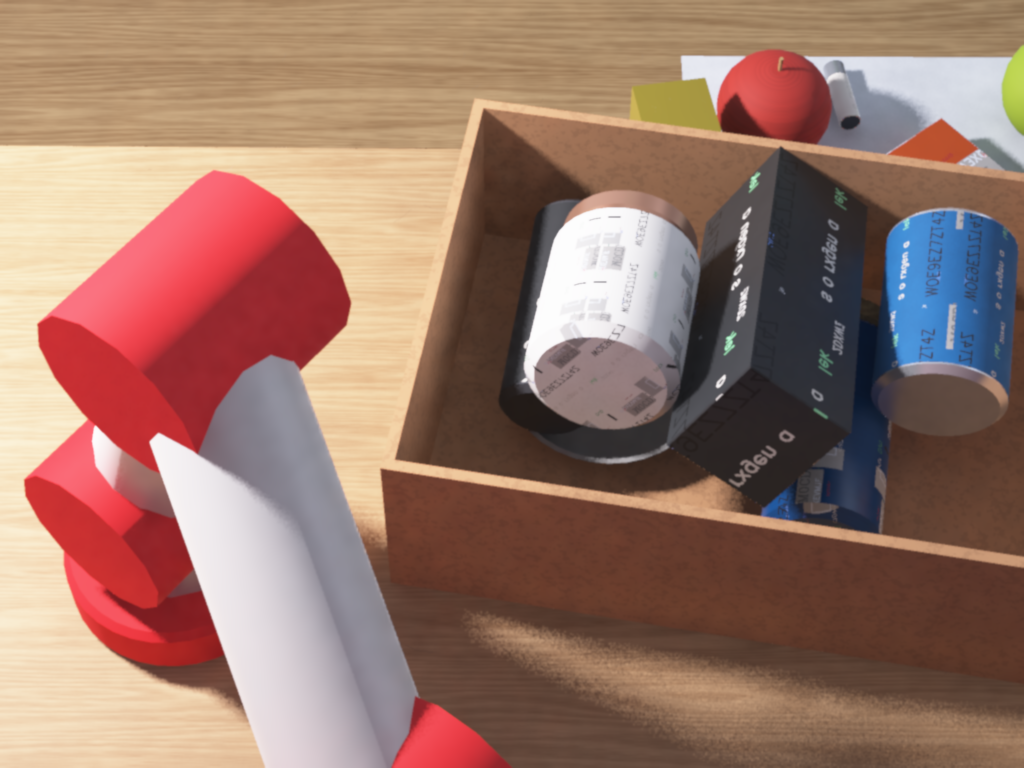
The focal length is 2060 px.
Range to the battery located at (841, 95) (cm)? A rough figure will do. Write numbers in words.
one hundred thirty-five centimetres
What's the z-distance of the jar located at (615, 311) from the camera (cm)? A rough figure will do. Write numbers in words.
one hundred six centimetres
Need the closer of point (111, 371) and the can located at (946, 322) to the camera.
point (111, 371)
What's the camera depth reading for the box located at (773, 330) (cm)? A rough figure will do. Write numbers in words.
one hundred six centimetres
